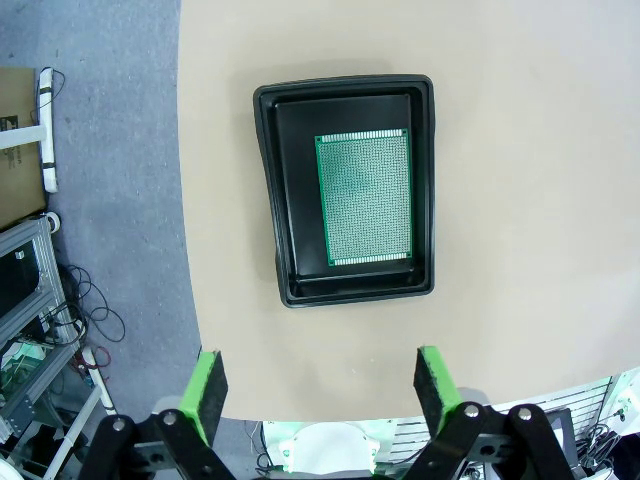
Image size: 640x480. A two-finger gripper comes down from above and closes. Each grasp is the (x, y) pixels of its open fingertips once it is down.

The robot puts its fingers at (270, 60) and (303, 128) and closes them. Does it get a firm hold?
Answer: Yes

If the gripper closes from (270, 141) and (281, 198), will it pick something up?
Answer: No

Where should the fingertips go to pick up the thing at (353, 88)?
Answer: [[399, 188], [436, 186]]

